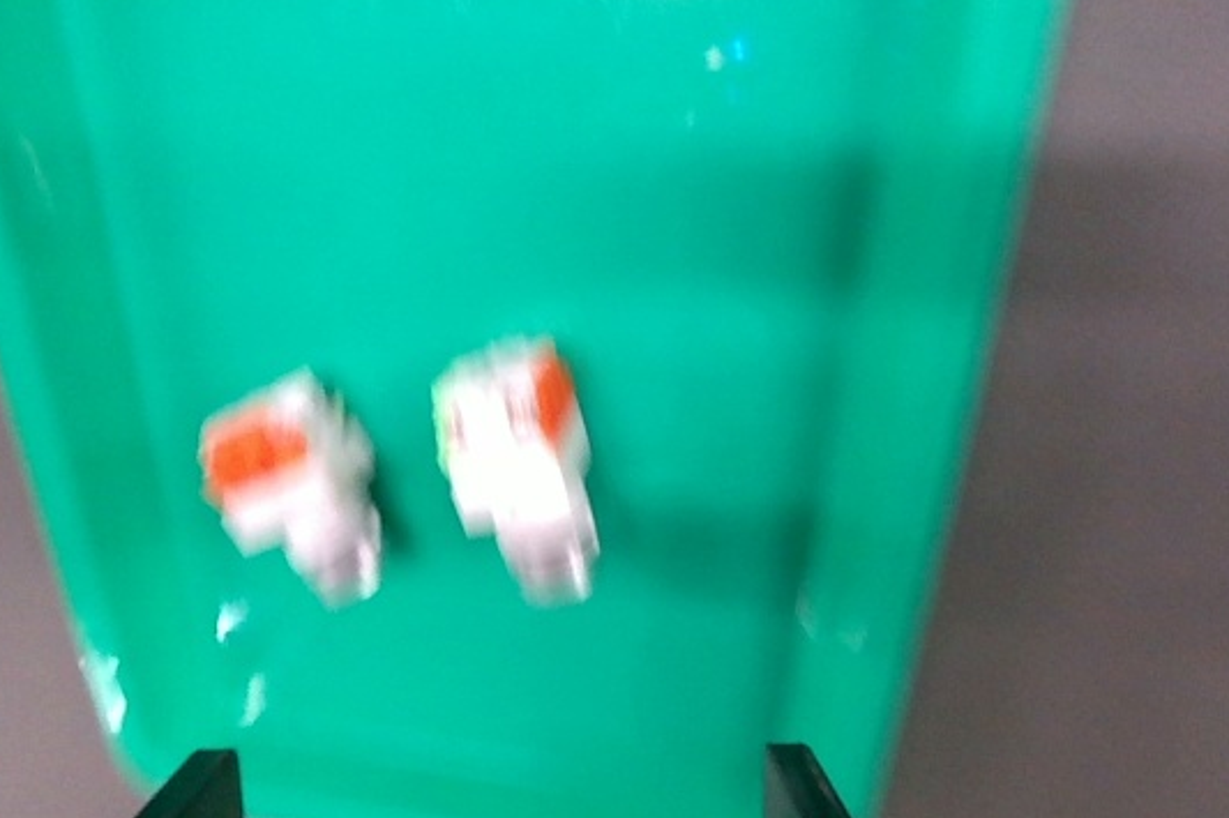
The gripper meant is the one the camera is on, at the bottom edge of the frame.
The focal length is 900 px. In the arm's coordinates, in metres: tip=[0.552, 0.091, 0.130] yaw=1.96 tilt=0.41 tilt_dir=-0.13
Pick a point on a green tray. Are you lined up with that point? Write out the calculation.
Green tray: at (706, 146)
Where the gripper would land: (613, 500)
Error right in the picture ≈ 0.023 m
Error up in the picture ≈ 0.103 m
Picture right, in the arm's axes = (cos(yaw), sin(yaw)) = (cos(1.96), sin(1.96)) = (-0.379, 0.925)
Picture up, in the arm's axes = (-sin(yaw), cos(yaw)) = (-0.925, -0.379)
Move = error right * picture right + error up * picture up = 0.023 * (-0.379, 0.925) + 0.103 * (-0.925, -0.379) = (-0.104, -0.018) m
Goal = tip + move = (0.552, 0.091) + (-0.104, -0.018) = (0.448, 0.073) m
Length of the move = sqrt((-0.104)^2 + (-0.018)^2) = 0.106 m
Lined up (within 0.02 m)? 0.106 >= 0.02, so no
